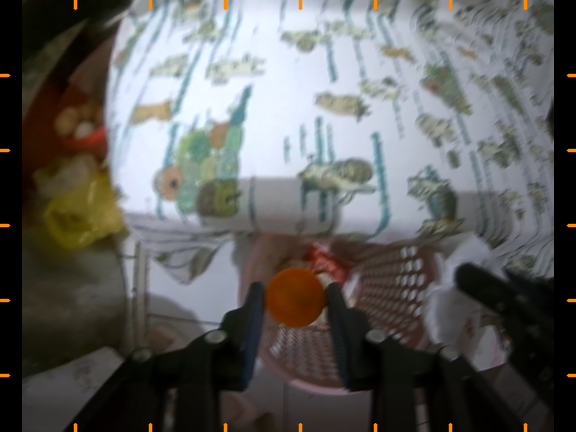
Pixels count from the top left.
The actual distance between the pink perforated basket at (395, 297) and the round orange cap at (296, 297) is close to 0.300 m.
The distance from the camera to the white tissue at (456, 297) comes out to 0.136 m.
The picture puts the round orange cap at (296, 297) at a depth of 0.116 m.
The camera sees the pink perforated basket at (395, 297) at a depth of 0.351 m.
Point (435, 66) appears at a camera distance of 0.214 m.
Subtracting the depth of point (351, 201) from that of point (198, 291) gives 0.297 m.
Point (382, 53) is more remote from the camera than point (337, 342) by 0.125 m.
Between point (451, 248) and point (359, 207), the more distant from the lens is point (359, 207).
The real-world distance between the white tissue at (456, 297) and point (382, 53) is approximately 0.239 m.
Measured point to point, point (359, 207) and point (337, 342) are 0.099 m apart.
